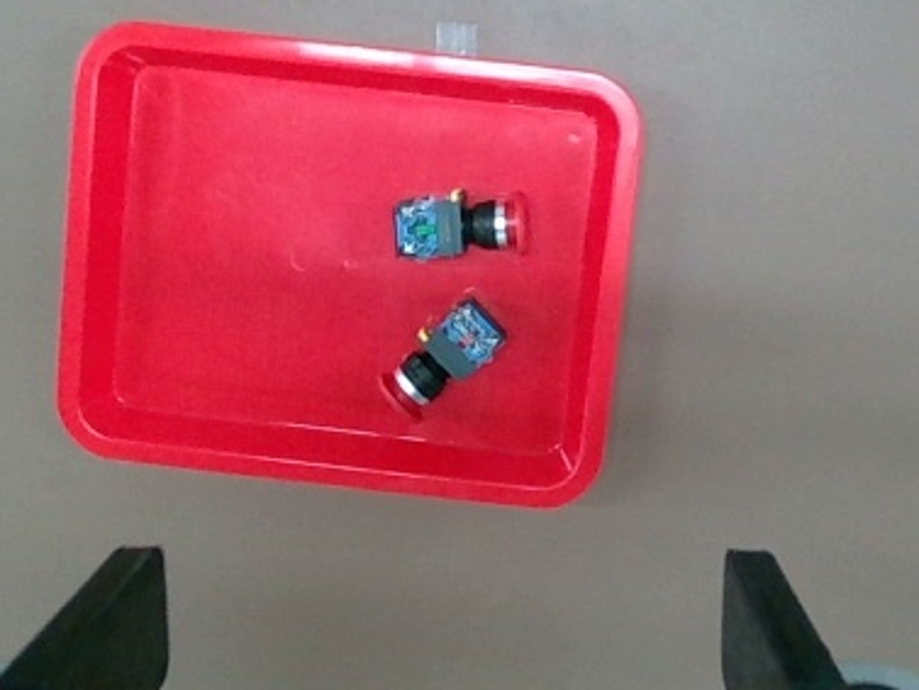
How wide does the shallow red plastic tray measure? Tell me briefly.
Answer: About 328 mm, judging by the image.
